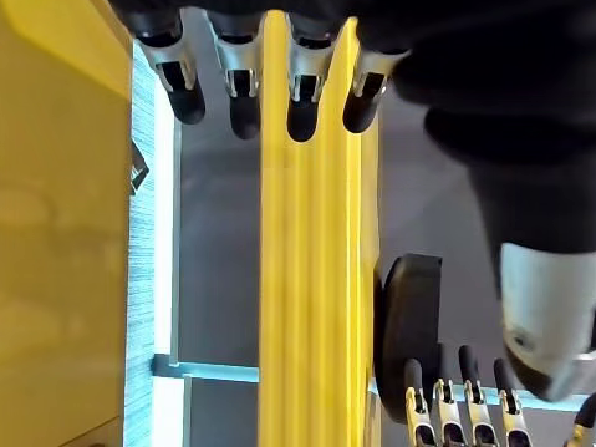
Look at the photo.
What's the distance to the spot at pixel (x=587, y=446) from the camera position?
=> The depth is 9.0 in.
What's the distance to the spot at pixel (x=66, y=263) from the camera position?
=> The depth is 21.3 in.
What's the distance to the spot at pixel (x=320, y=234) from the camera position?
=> The depth is 7.4 in.
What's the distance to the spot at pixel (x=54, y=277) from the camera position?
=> The depth is 20.4 in.
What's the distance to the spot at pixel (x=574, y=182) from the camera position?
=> The depth is 2.6 in.
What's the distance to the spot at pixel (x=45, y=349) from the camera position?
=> The depth is 19.6 in.
